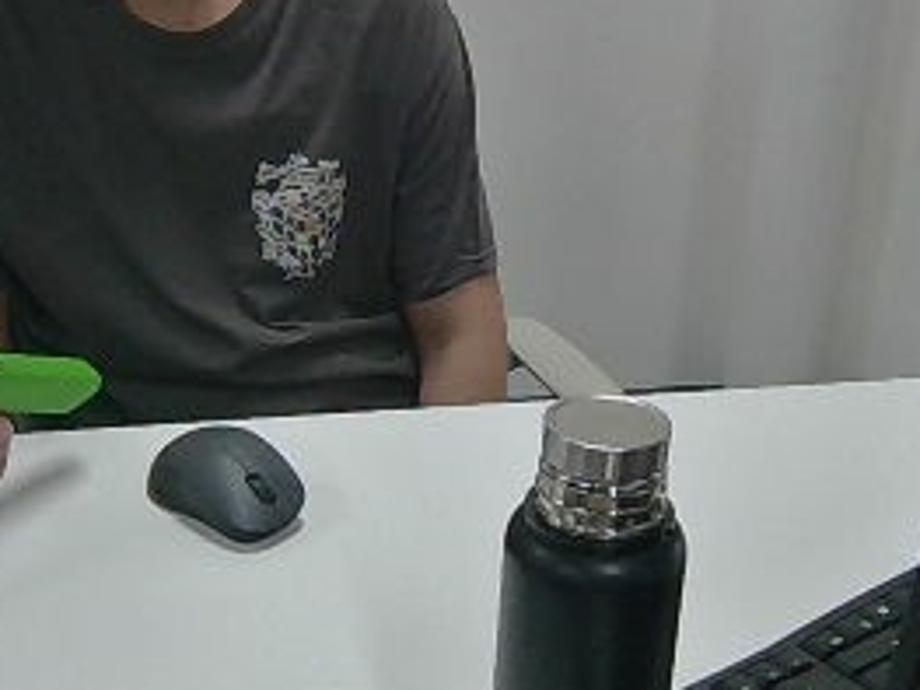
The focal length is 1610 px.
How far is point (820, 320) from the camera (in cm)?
230.0
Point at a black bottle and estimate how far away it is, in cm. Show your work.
Pixel: (592, 541)
Endpoints: (498, 665), (669, 679)
Size in pixels = √((669 - 498)² + (679 - 665)²) = 172 px
True size ≈ 6.6 cm
Distance = focal length × true size / size in pixels = 1610 × 6.6 / 172 = 61.8 cm
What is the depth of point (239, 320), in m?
1.26
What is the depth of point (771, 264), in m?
2.25
